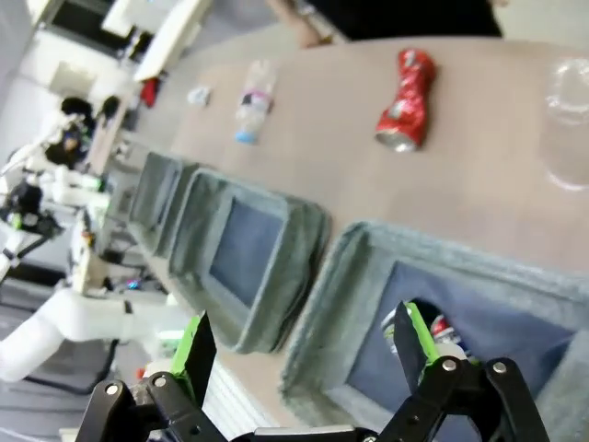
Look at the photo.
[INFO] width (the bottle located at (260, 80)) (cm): 5.6
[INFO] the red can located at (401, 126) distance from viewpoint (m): 0.349
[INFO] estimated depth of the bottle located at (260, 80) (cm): 61.1
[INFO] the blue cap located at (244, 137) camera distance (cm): 60.6
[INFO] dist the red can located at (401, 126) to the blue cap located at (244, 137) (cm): 33.8
